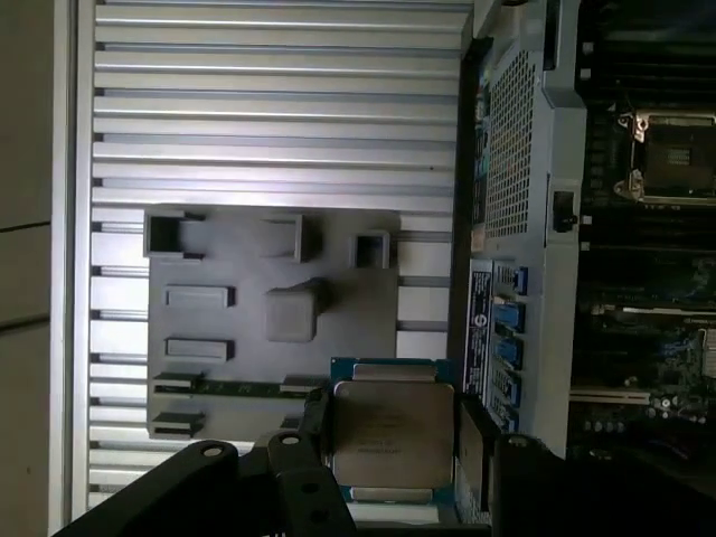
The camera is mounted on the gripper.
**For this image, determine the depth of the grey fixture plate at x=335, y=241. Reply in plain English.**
The grey fixture plate at x=335, y=241 sits 38.3 cm from the camera.

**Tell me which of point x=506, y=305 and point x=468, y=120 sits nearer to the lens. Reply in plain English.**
Between point x=506, y=305 and point x=468, y=120, the one that comes first in depth is point x=506, y=305.

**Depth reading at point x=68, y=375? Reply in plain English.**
From the viewpoint of this photo, point x=68, y=375 is 40.0 cm away.

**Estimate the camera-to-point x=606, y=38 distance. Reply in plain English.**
Relative to the camera, point x=606, y=38 sits at a depth of 35.3 cm.

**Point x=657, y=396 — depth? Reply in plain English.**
The z-distance from the camera to point x=657, y=396 is 36.7 cm.

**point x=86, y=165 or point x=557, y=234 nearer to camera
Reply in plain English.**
In this photo, of point x=86, y=165 and point x=557, y=234, the one closer to the camera is point x=557, y=234.

